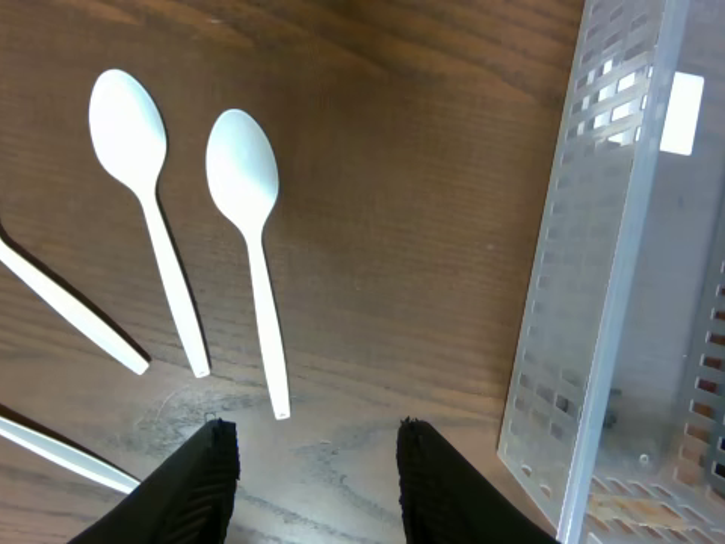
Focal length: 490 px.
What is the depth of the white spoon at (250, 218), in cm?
26.7
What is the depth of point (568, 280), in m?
0.236
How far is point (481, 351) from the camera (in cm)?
28.1
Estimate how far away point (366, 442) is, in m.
0.279
